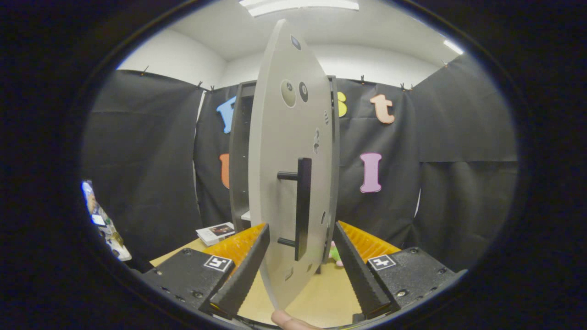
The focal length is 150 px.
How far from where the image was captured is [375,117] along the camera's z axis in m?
0.964

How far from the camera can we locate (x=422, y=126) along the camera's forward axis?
81.1 cm

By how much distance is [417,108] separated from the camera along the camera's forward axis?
819 mm

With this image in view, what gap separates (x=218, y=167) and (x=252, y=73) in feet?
4.671

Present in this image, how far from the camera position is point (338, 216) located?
1.047 metres

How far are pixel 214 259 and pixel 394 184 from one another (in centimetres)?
119.5

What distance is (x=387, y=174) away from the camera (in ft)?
3.209

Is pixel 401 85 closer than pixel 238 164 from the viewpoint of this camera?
No

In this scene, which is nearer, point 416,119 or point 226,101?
point 416,119

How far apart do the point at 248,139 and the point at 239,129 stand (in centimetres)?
8.9

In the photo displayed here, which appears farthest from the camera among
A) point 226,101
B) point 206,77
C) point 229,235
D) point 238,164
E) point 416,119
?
point 206,77

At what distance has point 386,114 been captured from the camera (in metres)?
0.944

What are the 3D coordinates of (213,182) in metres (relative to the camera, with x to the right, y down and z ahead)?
(-0.677, 0.103, 1.055)

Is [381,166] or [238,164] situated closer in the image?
[238,164]

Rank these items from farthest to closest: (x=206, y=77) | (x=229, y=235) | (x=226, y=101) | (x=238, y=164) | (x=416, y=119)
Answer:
1. (x=206, y=77)
2. (x=226, y=101)
3. (x=416, y=119)
4. (x=229, y=235)
5. (x=238, y=164)

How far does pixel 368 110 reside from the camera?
969 millimetres

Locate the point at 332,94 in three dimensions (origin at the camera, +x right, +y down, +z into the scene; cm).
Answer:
(12.2, -31.5, 46.6)

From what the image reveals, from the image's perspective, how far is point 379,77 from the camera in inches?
37.10

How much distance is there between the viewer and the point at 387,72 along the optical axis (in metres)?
0.921

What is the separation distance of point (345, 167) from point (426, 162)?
66.4 centimetres

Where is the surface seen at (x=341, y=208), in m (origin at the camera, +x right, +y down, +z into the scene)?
(0.314, 0.314, 1.038)

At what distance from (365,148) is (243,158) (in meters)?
0.824

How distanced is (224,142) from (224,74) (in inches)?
60.02
